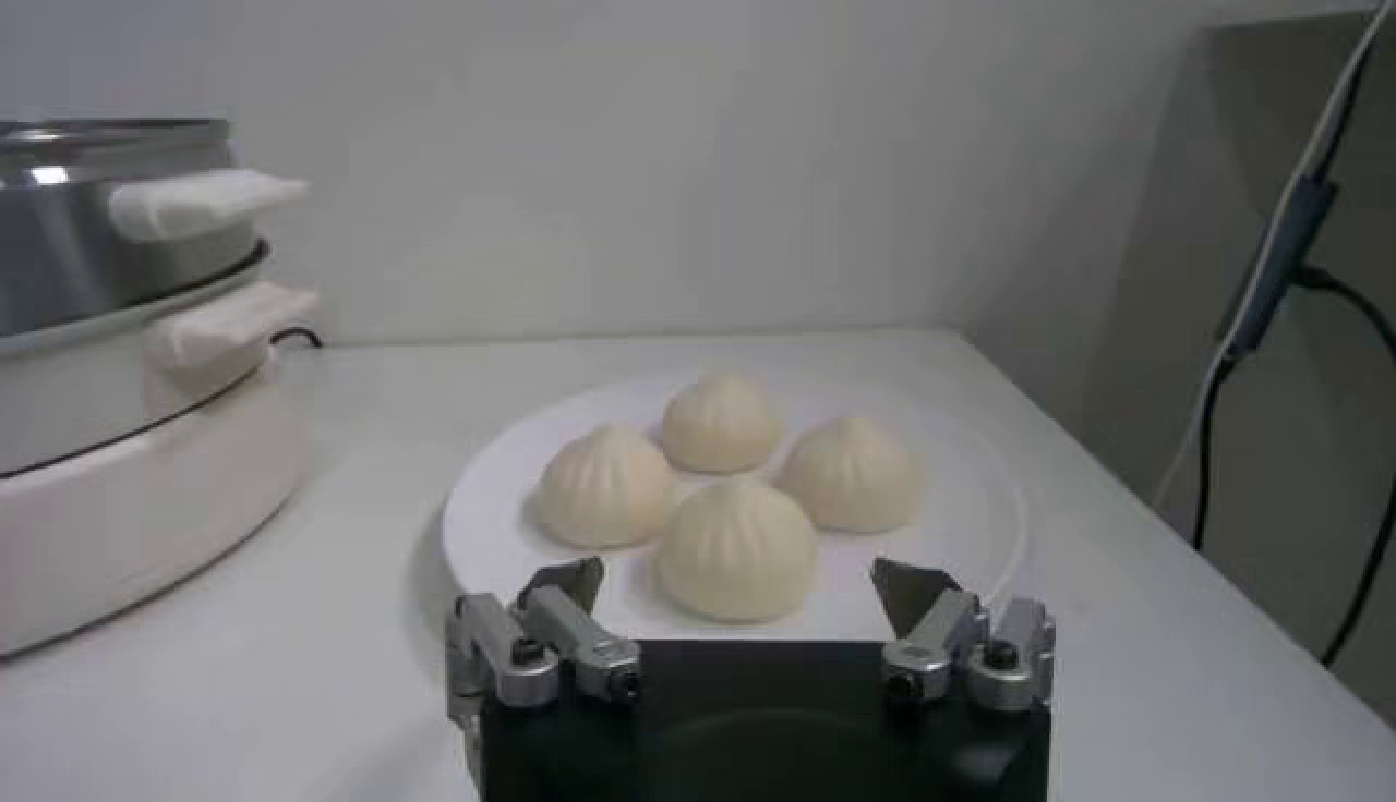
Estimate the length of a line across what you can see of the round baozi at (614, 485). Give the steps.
True size: about 7.4 cm
Endpoints: (542, 522), (663, 462)
Size in the image = sqrt((663 - 542)^2 + (522 - 462)^2) = 135 px
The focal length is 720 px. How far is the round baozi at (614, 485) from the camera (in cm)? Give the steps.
Distance = focal length * true size / size in the image = 720 * 7.4 / 135 = 39.5 cm
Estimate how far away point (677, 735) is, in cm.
13.4
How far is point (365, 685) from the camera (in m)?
0.323
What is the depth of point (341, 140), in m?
0.615
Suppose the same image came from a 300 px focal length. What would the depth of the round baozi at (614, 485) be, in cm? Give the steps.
Distance = focal length * true size / size in the image = 300 * 7.4 / 135 = 16.4 cm
